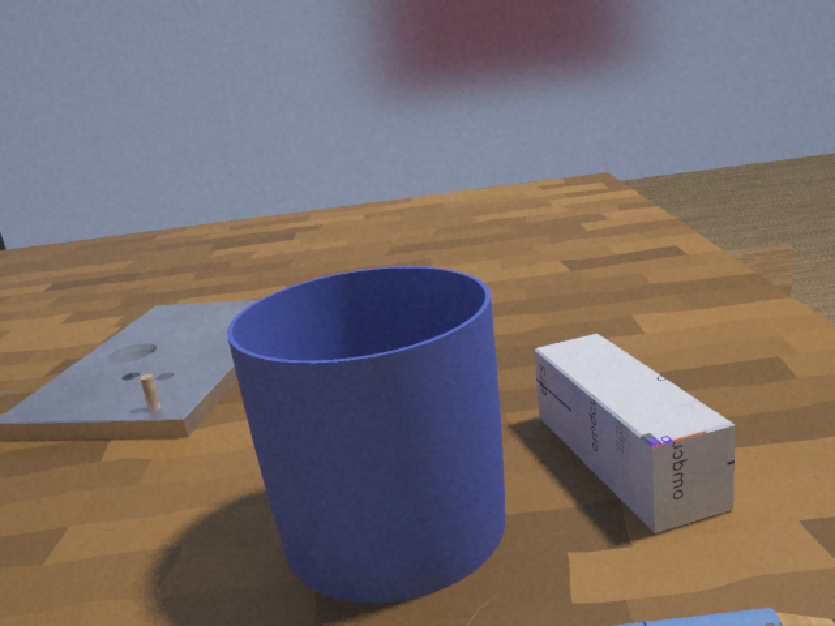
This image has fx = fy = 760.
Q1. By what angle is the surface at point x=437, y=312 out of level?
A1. 89 deg

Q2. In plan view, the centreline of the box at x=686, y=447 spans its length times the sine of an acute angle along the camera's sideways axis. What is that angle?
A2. 13 deg

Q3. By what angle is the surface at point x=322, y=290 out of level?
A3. 90 deg

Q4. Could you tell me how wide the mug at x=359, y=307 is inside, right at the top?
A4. 7.4 cm

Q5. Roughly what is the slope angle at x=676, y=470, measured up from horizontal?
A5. 90 deg

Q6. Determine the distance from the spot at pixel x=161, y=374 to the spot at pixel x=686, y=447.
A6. 25.5 cm

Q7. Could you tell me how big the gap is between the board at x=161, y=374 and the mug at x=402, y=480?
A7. 8.4 cm

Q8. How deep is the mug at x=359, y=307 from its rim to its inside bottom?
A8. 7.4 cm

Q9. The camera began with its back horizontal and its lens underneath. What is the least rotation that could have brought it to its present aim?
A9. 70 deg

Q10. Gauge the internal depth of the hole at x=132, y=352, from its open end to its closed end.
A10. 0.4 cm

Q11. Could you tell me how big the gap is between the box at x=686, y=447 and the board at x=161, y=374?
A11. 14.9 cm

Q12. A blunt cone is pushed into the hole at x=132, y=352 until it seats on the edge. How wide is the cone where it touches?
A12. 2.6 cm

